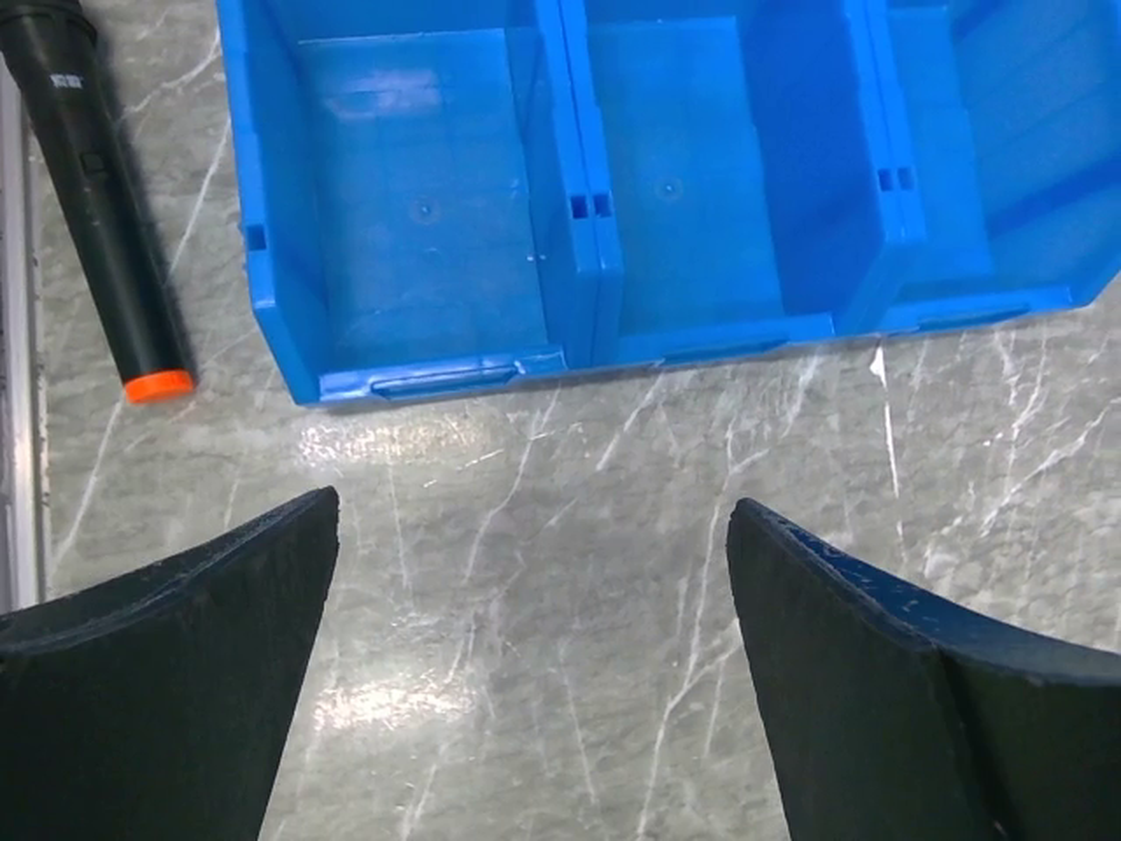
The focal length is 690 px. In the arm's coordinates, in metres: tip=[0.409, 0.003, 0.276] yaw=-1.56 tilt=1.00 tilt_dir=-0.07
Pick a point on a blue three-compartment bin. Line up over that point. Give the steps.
Blue three-compartment bin: at (500, 191)
Spot straight below the gripper: (493, 503)
Error right in the image: about -0.001 m
Error up in the image: about 0.189 m
Image right, in the arm's axes = (cos(yaw), sin(yaw)) = (cos(-1.56), sin(-1.56)) = (0.011, -1.000)
Image up, in the arm's axes = (-sin(yaw), cos(yaw)) = (1.000, 0.011)
Move = error right * image right + error up * image up = -0.001 * (0.011, -1.000) + 0.189 * (1.000, 0.011) = (0.189, 0.003) m
New position = tip + move = (0.409, 0.003) + (0.189, 0.003) = (0.598, 0.006) m
Distance to move = sqrt(0.189^2 + 0.003^2) = 0.189 m
Lined up before moving (within 0.02 m)? 0.189 >= 0.02, so no
